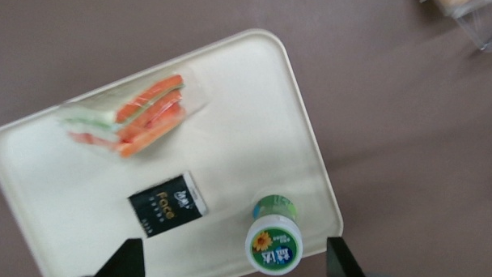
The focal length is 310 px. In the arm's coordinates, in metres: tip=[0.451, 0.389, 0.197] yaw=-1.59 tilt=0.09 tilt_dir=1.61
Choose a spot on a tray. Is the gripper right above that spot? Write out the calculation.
Tray: pixel (248, 148)
Spot straight below the gripper: (266, 154)
Error right in the picture: about -0.021 m
Error up in the picture: about 0.007 m
Picture right, in the arm's axes = (cos(yaw), sin(yaw)) = (cos(-1.59), sin(-1.59)) = (-0.019, -1.000)
Picture up, in the arm's axes = (-sin(yaw), cos(yaw)) = (1.000, -0.019)
Move = error right * picture right + error up * picture up = -0.021 * (-0.019, -1.000) + 0.007 * (1.000, -0.019) = (0.007, 0.021) m
Goal = tip + move = (0.451, 0.389) + (0.007, 0.021) = (0.458, 0.410) m
Length of the move = sqrt(0.007^2 + 0.021^2) = 0.022 m
Lined up (within 0.02 m)? 0.022 >= 0.02, so no
